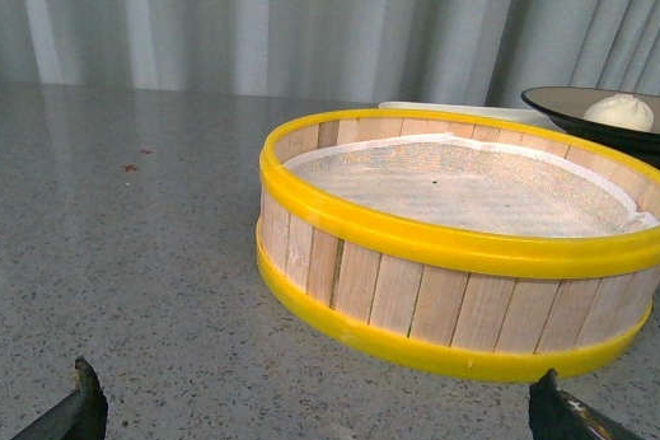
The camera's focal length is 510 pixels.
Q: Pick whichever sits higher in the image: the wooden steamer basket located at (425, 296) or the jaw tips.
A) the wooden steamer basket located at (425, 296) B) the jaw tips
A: A
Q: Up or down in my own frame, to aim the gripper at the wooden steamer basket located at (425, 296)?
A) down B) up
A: A
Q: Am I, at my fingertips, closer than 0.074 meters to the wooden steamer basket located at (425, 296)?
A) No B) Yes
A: A
